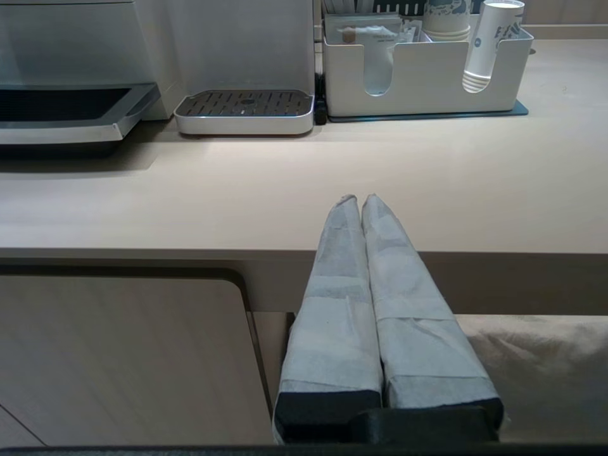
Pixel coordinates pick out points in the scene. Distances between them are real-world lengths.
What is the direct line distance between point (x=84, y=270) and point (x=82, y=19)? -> approx. 31.5 centimeters
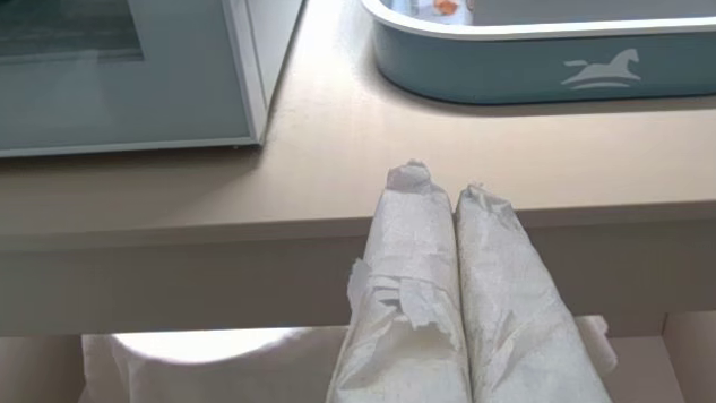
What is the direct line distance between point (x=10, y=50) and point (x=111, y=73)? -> approx. 6.3 centimeters
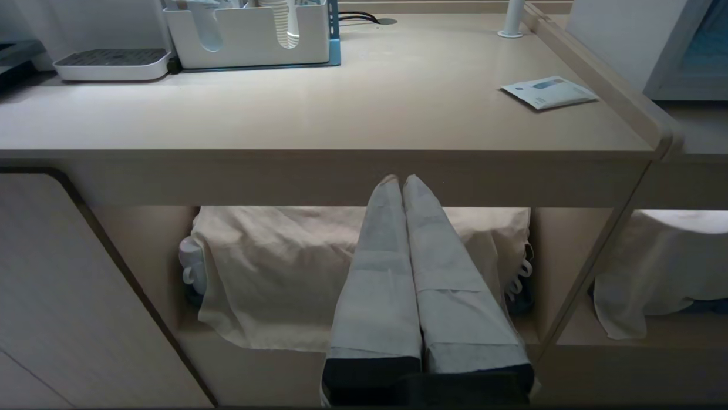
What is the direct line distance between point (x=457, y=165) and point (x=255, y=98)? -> approx. 34.1 centimeters
